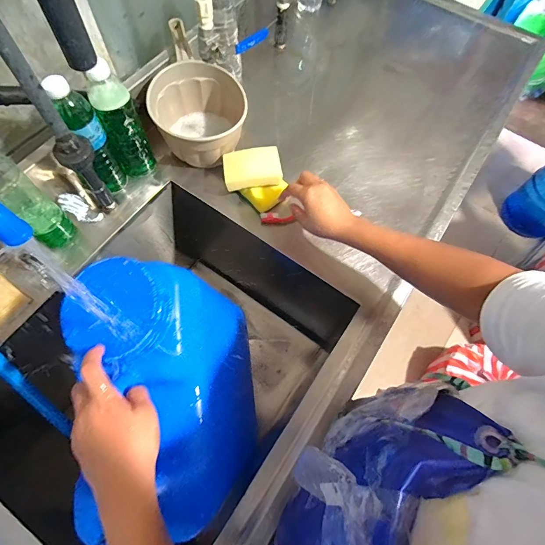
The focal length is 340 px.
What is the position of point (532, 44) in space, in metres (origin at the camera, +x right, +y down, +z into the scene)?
(0.653, -0.574, 0.865)

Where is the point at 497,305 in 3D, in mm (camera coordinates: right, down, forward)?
(211, 31, 322)

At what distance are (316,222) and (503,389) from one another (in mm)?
323

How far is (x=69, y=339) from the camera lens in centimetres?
38.7

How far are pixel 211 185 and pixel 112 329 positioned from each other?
0.372 meters

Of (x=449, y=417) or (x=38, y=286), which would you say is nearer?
(x=449, y=417)

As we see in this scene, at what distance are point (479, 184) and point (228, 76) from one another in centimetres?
166.6

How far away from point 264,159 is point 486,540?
0.580 metres

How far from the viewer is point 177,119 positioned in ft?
2.310

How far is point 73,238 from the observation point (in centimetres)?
61.2

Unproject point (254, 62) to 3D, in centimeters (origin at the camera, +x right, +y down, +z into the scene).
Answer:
(-4.2, -48.3, 79.3)

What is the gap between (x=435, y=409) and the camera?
0.279 metres

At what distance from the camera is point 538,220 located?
1599 mm

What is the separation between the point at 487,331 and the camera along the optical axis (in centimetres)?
34.3

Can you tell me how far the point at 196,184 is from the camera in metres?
0.657

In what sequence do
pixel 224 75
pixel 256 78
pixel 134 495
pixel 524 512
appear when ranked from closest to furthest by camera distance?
pixel 524 512, pixel 134 495, pixel 224 75, pixel 256 78

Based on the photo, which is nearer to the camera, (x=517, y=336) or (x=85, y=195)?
(x=517, y=336)

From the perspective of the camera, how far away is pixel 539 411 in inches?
8.92

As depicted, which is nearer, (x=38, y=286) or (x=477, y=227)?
(x=38, y=286)

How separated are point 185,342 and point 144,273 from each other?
0.316ft

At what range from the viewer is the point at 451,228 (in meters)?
1.659

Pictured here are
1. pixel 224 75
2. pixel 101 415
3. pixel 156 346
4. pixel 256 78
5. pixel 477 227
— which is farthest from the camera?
pixel 477 227

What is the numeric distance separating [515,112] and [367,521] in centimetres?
261.5
